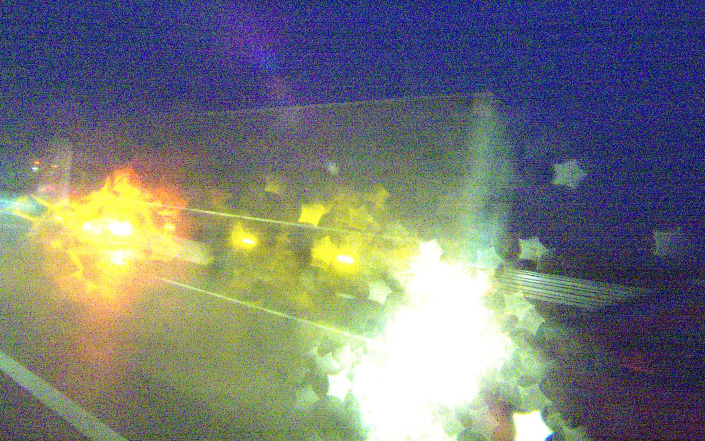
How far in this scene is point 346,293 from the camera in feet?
25.0

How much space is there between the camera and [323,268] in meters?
7.79

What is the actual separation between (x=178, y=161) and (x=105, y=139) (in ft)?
12.2

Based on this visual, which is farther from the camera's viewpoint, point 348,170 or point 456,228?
point 348,170

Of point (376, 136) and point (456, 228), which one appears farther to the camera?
point (376, 136)

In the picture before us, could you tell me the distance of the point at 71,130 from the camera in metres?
13.8

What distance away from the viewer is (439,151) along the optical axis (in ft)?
22.1

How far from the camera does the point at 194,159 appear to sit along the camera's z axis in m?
10.3

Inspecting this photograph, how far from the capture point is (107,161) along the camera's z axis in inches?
489

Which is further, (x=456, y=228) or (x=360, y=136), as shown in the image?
(x=360, y=136)

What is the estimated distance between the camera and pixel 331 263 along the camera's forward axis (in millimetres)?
7979

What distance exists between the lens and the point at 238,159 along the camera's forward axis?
9430 millimetres

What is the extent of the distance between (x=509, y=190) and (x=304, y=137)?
4369 mm

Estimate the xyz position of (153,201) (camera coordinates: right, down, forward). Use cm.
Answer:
(-550, -49, 1097)

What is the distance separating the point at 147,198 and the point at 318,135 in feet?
19.5

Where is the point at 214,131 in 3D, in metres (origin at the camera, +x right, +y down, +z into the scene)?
(-3.42, -2.13, 9.90)

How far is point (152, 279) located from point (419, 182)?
579cm

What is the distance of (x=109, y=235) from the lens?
40.5ft

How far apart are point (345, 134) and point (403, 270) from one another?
2.83m

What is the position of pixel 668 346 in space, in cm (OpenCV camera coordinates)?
(242, 92, 295)

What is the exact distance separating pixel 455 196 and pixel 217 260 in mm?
5868

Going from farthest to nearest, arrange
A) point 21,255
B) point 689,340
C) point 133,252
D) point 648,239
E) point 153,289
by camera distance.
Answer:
point 133,252 > point 21,255 > point 153,289 > point 648,239 > point 689,340

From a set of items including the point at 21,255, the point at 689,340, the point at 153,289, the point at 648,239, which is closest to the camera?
the point at 689,340
